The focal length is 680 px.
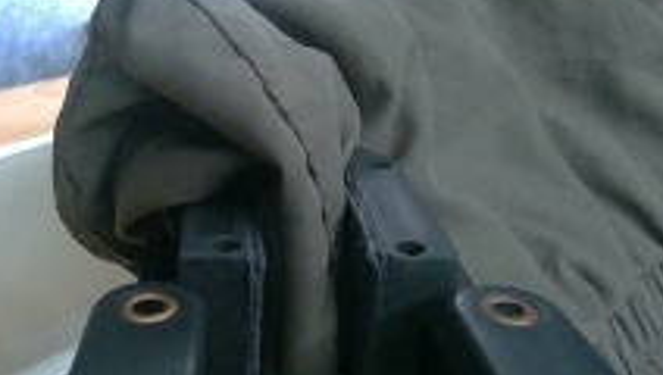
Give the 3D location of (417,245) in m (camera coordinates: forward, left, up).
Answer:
(0.081, -0.010, -0.007)

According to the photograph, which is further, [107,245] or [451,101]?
[451,101]

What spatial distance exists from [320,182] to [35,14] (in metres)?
1.442

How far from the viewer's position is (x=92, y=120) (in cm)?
8.9

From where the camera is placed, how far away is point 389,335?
3.10 inches

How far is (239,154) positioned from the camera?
0.288 feet

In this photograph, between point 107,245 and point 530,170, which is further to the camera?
point 530,170

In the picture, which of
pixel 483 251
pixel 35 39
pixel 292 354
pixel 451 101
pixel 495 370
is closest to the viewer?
pixel 495 370

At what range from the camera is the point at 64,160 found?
0.088 m

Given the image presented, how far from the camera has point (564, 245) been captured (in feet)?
0.509

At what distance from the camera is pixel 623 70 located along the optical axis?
7.38 inches

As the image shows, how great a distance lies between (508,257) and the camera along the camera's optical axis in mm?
134

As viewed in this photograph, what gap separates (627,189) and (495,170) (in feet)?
0.133

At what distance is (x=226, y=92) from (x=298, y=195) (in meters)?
0.016

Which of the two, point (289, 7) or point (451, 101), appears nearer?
point (289, 7)

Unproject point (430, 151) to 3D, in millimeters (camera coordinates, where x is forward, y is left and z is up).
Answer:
(145, -20, 7)

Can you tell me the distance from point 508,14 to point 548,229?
6.1 cm

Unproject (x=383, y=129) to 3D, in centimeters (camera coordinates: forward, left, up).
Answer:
(12.8, -0.9, 1.1)

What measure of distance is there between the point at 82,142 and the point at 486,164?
3.85 inches

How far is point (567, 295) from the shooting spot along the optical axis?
145mm

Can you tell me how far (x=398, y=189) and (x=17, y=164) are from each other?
150 millimetres

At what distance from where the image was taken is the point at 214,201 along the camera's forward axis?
0.088 metres

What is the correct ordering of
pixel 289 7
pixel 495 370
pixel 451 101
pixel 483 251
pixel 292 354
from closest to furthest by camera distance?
1. pixel 495 370
2. pixel 292 354
3. pixel 289 7
4. pixel 483 251
5. pixel 451 101
